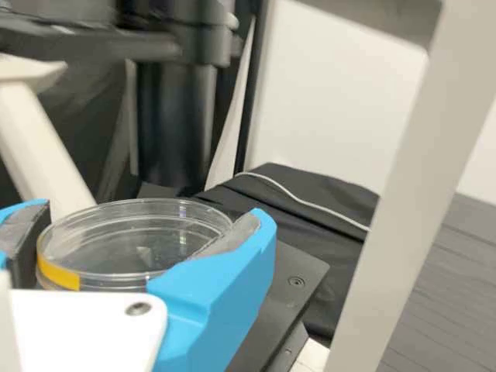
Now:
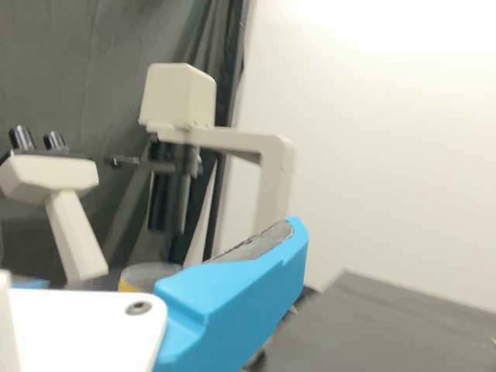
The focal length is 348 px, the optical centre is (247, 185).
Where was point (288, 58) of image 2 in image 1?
out of view
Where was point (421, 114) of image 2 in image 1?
out of view
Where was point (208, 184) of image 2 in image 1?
[242, 52]
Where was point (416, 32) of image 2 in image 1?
out of view
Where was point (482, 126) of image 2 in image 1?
out of view
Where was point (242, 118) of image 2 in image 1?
out of view
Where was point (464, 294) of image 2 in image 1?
out of view
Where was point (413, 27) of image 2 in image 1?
out of view
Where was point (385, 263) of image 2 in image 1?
[477, 170]
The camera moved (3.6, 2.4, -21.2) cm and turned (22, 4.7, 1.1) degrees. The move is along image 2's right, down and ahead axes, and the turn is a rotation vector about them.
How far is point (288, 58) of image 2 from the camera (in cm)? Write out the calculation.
Same point in image 1: out of view, so can't triangulate
Depth ≈ 98.7 cm
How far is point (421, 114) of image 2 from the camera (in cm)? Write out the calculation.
Same point in image 1: out of view, so can't triangulate
Depth ≈ 83.4 cm
